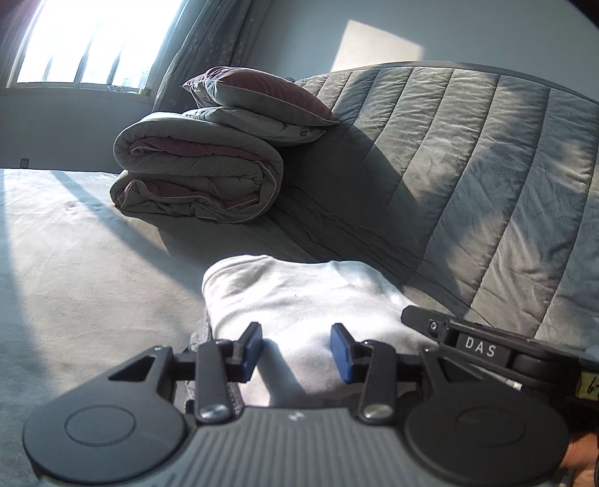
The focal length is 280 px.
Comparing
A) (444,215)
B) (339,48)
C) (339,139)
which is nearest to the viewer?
(444,215)

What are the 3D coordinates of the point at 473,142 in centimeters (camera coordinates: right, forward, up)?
(39.2, 48.3, 26.8)

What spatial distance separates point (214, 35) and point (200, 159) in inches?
69.36

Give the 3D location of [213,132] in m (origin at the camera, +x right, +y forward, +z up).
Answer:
(-0.226, 0.689, 0.362)

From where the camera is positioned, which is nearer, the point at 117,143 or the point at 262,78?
the point at 117,143

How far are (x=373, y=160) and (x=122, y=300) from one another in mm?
653

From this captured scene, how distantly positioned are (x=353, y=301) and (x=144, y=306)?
285 millimetres

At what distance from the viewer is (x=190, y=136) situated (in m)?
0.666

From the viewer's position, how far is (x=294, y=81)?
3.841 feet

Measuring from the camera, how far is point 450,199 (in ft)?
1.646

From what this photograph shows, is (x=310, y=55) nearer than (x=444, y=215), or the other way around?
(x=444, y=215)

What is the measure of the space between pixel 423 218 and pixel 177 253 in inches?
19.99

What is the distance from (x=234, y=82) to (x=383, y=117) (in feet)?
1.406

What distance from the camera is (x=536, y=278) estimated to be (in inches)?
13.26

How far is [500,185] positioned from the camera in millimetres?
422

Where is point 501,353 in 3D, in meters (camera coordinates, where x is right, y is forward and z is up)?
(0.097, 0.101, -0.042)

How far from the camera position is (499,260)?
39.8 centimetres

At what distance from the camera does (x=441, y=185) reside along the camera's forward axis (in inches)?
20.58

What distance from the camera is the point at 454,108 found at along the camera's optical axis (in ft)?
1.720

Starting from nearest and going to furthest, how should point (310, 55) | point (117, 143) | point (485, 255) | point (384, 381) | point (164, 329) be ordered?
point (384, 381) → point (164, 329) → point (485, 255) → point (117, 143) → point (310, 55)

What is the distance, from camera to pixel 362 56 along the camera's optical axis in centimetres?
89.5

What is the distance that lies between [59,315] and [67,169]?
2.134 m

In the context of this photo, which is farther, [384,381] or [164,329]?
[164,329]
